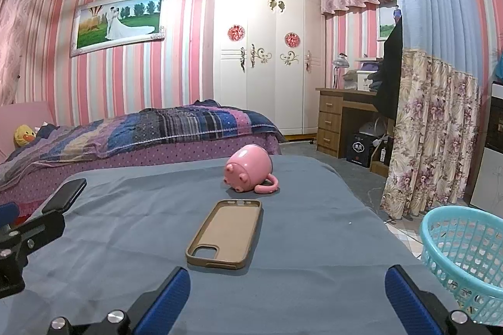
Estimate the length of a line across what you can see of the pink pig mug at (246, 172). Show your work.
Physical span ~ 9.5 cm
Opposite edges: (224, 180), (272, 164)
Span in pixels = sqrt((272 - 224)**2 + (180 - 164)**2) = 51 px
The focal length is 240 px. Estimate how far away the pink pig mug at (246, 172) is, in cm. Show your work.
Distance = focal length * physical span / span in pixels = 240 * 9.5 / 51 = 44.7 cm
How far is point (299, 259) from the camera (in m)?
0.27
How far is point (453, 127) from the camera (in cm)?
118.2
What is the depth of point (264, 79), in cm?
265.1
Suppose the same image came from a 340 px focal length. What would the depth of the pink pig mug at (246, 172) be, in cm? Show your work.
Distance = focal length * physical span / span in pixels = 340 * 9.5 / 51 = 63.3 cm
